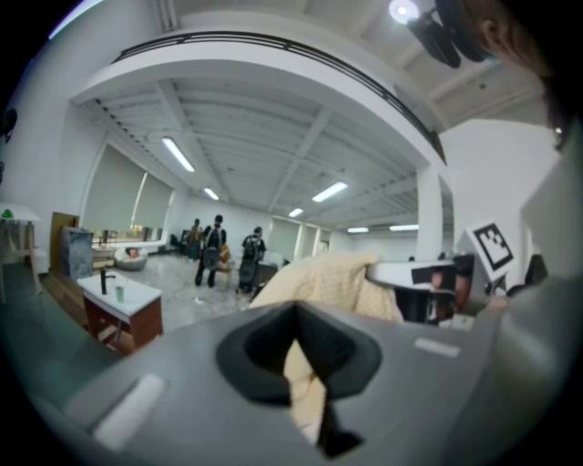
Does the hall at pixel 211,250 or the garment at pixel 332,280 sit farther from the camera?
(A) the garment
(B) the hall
(B) the hall
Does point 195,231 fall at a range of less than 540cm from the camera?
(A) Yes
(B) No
(A) Yes
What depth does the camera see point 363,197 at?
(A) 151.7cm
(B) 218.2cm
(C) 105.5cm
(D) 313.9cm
(D) 313.9cm
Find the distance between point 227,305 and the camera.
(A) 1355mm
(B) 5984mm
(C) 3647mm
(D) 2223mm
(D) 2223mm
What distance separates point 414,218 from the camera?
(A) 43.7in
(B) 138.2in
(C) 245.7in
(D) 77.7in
(B) 138.2in
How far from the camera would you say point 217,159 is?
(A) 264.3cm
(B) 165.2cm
(A) 264.3cm
